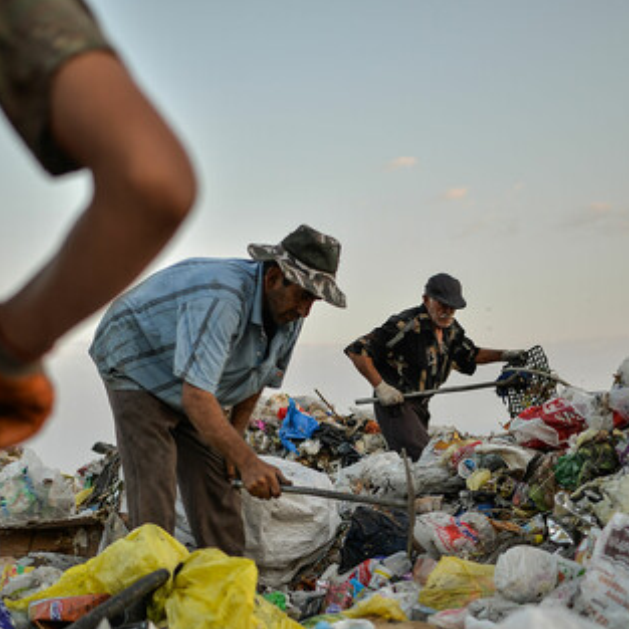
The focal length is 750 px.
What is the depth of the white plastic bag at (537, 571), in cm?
296.5
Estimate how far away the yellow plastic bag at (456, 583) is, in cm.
328.9
